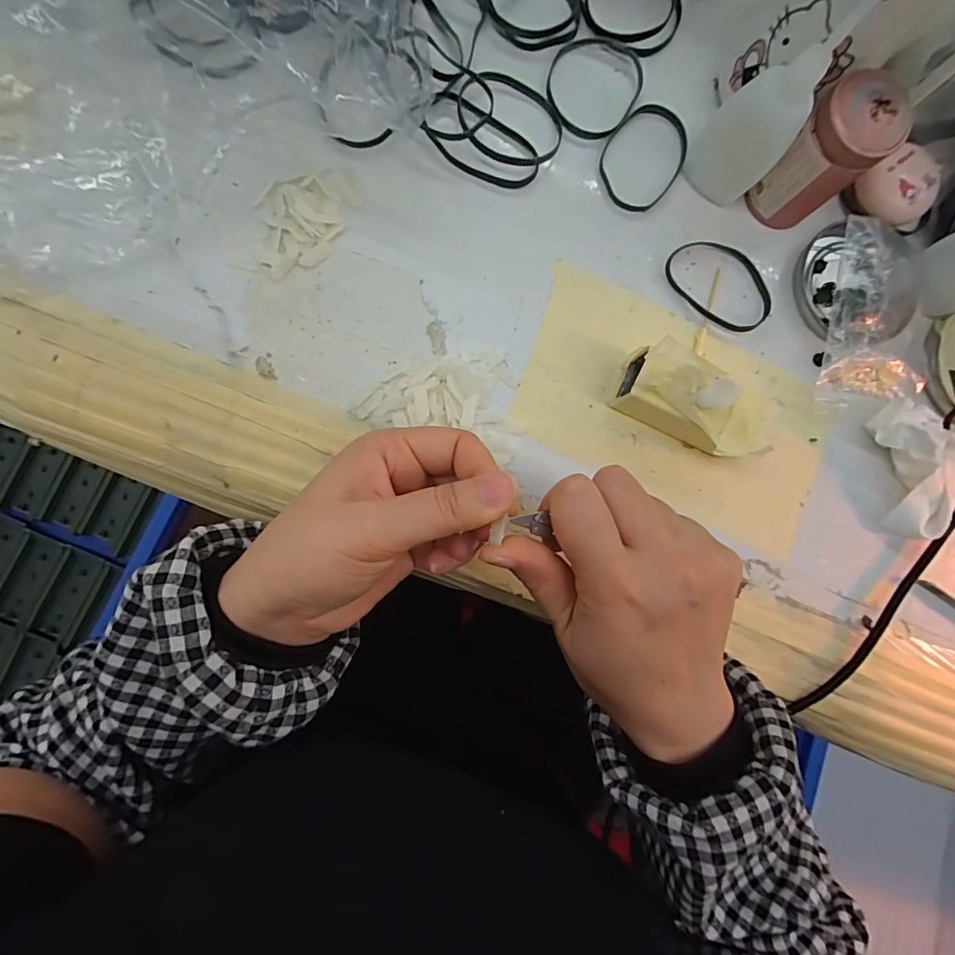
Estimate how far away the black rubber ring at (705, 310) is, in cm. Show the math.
Opposite edges: (678, 246), (764, 321)
True size ≈ 7.1 cm
Apparent size = √((764 - 678)² + (321 - 246)²) = 114 px
Focal length ≈ 460 px
Distance = focal length × true size / apparent size = 460 × 7.1 / 114 = 28.6 cm
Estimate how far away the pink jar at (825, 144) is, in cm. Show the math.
Opposite edges: (747, 208), (903, 88)
True size ≈ 11.2 cm
Apparent size = √((903 - 747)² + (208 - 88)²) = 197 px
Distance = focal length × true size / apparent size = 460 × 11.2 / 197 = 26.2 cm
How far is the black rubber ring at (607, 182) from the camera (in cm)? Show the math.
Opposite edges: (643, 104), (642, 213)
True size ≈ 6.6 cm
Apparent size = √((643 - 642)² + (213 - 104)²) = 109 px
Distance = focal length × true size / apparent size = 460 × 6.6 / 109 = 27.9 cm
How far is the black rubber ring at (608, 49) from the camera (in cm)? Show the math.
Opposite edges: (594, 37), (594, 141)
True size ≈ 6.3 cm
Apparent size = 141 - 37 = 104 px
Distance = focal length × true size / apparent size = 460 × 6.3 / 104 = 27.9 cm
